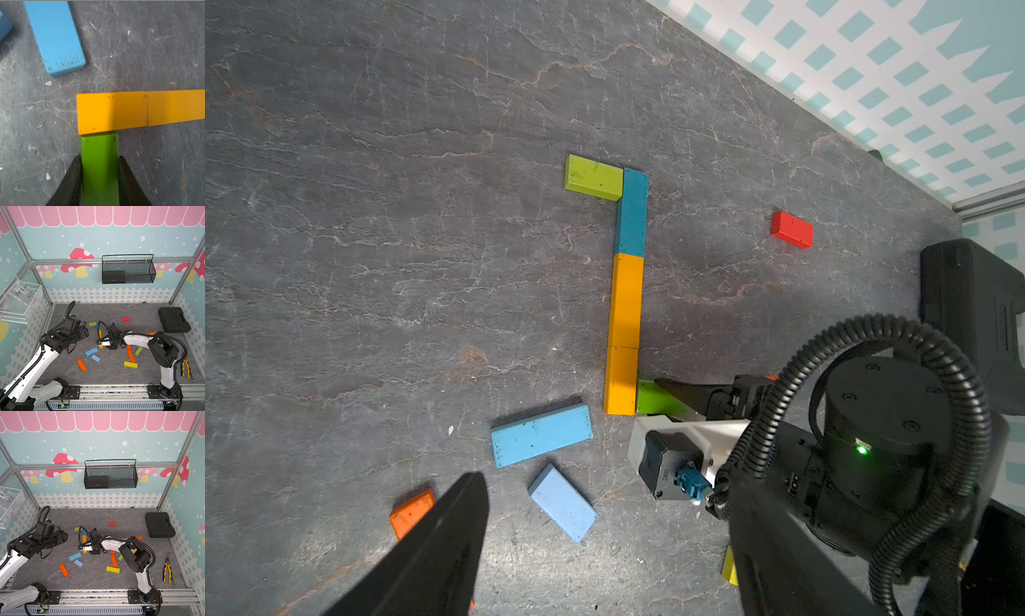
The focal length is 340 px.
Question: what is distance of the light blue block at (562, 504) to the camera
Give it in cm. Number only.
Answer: 29.9

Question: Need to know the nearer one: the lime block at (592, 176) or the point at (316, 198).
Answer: point at (316, 198)

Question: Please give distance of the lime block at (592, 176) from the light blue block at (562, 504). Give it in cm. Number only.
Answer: 29.0

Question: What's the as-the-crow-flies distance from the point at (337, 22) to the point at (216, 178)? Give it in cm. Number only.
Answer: 15.8

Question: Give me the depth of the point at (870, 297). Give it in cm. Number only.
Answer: 53.4

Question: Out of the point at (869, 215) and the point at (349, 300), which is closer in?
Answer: point at (349, 300)

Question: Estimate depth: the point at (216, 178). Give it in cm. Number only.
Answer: 24.0

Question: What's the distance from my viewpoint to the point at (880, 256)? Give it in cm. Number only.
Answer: 55.8

